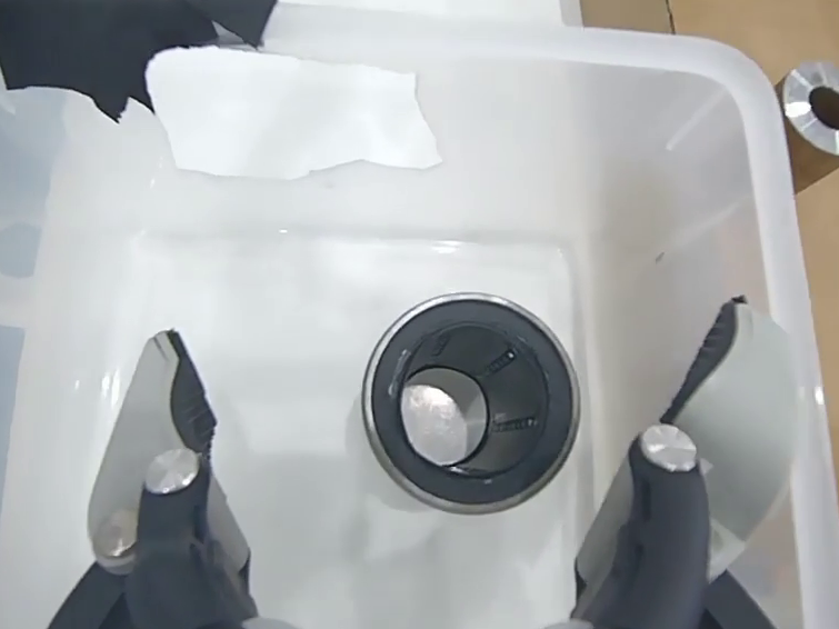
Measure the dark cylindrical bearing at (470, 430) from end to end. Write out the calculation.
Actual size ≈ 5.0 cm
Endpoints: (470, 295), (470, 511)
Size in pixels = 511 − 295 = 216 px
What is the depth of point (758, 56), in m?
0.240
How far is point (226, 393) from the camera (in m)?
0.187
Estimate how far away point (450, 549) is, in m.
0.180
